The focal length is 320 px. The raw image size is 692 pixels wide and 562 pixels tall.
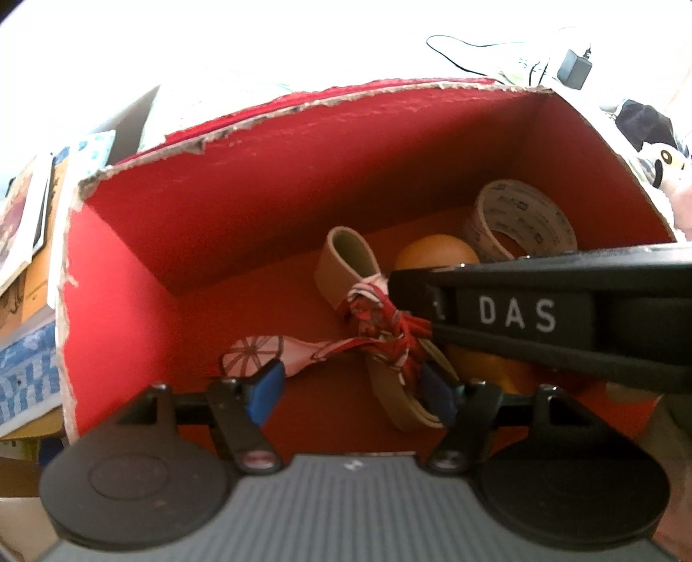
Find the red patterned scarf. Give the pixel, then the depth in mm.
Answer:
[381, 320], 160 mm

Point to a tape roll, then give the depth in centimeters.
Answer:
[519, 216], 23.4 centimeters

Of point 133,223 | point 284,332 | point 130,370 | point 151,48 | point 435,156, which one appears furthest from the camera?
point 151,48

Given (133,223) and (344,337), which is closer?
(133,223)

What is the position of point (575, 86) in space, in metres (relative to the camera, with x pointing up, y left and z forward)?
(0.343, -0.374, 0.373)

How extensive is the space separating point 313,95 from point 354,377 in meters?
0.164

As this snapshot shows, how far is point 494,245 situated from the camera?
0.183 m

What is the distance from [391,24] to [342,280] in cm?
51.6

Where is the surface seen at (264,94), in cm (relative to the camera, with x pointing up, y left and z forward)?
(24.5, 11.7, 34.3)

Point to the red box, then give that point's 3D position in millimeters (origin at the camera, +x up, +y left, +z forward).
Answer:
(130,277), at (5, 124, 145)

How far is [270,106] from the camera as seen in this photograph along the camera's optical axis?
0.126 m

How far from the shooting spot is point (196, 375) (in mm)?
193

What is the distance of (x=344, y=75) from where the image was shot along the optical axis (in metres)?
0.371

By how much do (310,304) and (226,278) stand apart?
6.7 centimetres

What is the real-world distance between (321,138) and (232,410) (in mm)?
130

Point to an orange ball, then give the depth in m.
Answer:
(433,255), 0.184 m

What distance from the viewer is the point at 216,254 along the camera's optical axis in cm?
19.5

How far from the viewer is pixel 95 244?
112 mm

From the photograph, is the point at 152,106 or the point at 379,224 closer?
the point at 379,224

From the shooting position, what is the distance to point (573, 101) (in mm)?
398

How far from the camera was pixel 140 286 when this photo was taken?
0.157 meters
